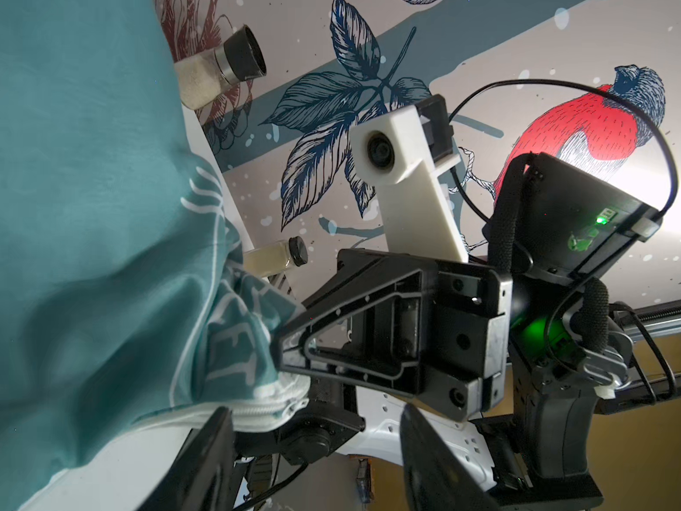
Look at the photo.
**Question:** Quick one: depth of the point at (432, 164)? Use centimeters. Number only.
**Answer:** 14.8

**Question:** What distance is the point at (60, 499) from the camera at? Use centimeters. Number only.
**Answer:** 16.7

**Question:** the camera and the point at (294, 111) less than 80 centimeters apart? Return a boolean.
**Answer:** true

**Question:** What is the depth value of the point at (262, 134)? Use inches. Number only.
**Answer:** 20.7

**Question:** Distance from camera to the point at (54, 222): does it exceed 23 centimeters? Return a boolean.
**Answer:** false

